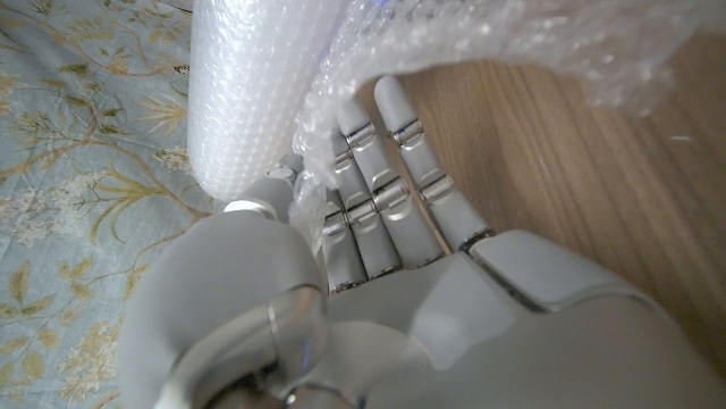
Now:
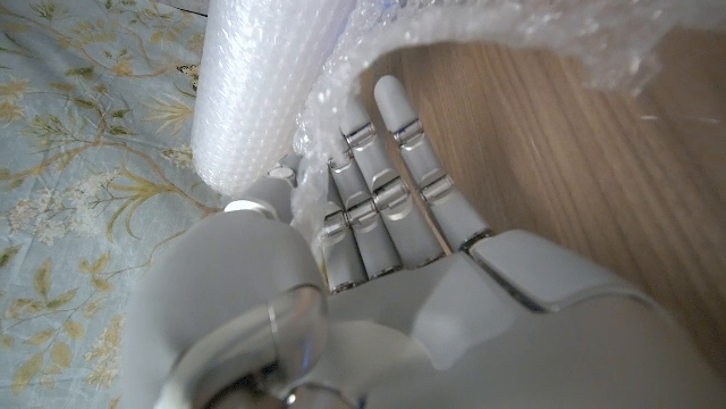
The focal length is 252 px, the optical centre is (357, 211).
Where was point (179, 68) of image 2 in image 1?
[177, 68]
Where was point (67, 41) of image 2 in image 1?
[62, 37]
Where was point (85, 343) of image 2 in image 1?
[60, 353]
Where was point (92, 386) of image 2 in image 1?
[64, 400]
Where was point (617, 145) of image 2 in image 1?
[640, 168]
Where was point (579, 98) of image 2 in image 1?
[594, 112]
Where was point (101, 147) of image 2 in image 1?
[90, 146]
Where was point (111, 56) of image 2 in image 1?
[107, 53]
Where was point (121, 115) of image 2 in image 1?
[114, 114]
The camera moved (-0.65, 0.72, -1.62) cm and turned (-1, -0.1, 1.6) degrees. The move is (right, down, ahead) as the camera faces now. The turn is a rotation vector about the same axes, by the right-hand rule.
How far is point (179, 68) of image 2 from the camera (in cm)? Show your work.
Same point in image 1: (177, 68)
Lens distortion: small, but non-square pixels can throw off triangulation
Depth by eye: about 62.5 cm
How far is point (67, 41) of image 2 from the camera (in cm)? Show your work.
Same point in image 1: (62, 37)
Lens distortion: small, but non-square pixels can throw off triangulation
Depth by eye: about 55.3 cm
